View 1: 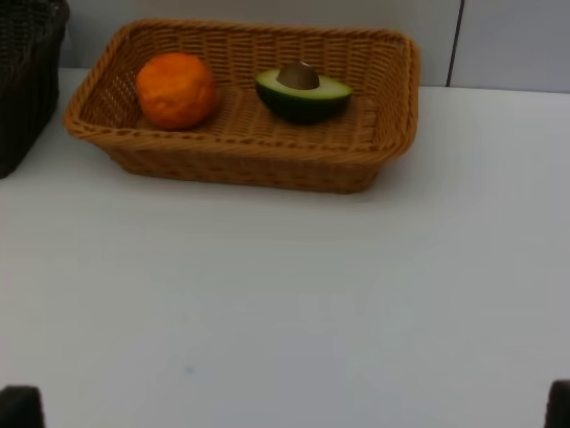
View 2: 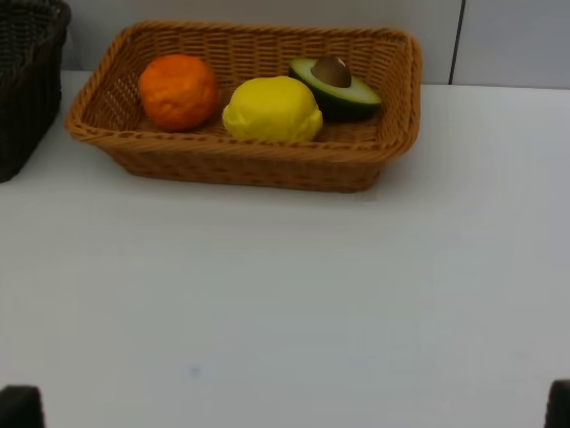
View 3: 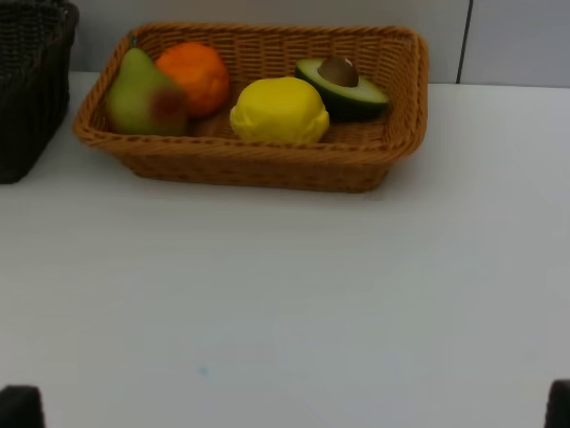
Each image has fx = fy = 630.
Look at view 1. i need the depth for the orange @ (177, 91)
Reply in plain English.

It's about 22.2 inches away.

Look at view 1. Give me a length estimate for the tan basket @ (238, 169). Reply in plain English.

Maybe 11.6 inches.

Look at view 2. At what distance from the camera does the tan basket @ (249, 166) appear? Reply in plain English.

I'd say 21.0 inches.

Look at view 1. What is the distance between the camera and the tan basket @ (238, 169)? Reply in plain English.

21.1 inches.

